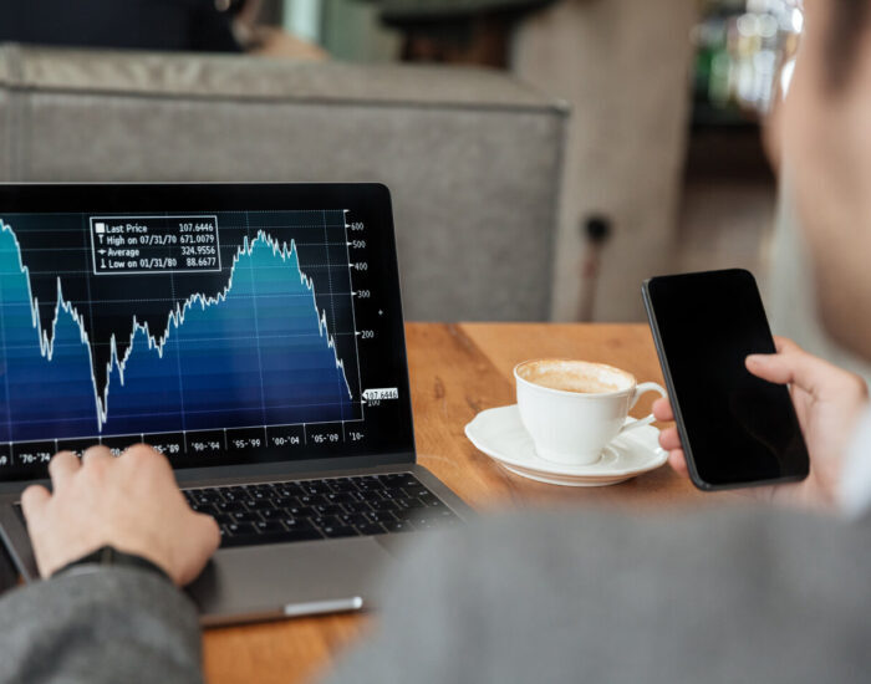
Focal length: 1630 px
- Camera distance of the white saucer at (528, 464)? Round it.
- 44 inches
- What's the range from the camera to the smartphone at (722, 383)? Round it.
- 44 inches
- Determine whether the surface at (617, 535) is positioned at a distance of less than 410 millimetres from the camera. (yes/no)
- No
